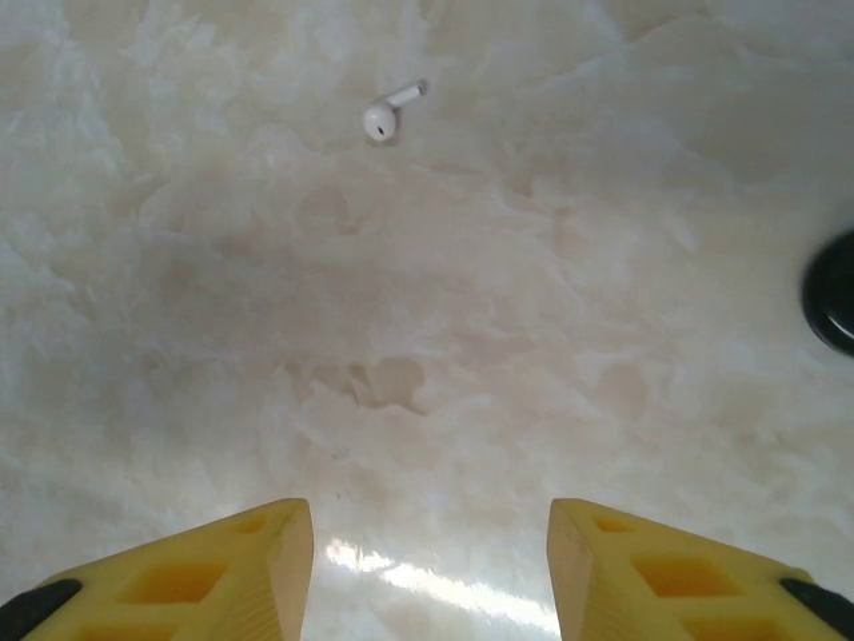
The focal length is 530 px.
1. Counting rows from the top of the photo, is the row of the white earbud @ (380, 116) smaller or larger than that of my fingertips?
The row number is smaller for the white earbud @ (380, 116).
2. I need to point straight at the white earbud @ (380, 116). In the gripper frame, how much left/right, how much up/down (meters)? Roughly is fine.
Go 0.02 m to the left and 0.05 m up.
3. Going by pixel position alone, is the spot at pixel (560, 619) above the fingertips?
No.
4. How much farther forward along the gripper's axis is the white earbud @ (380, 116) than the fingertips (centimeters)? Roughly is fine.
Around 19 cm to go.
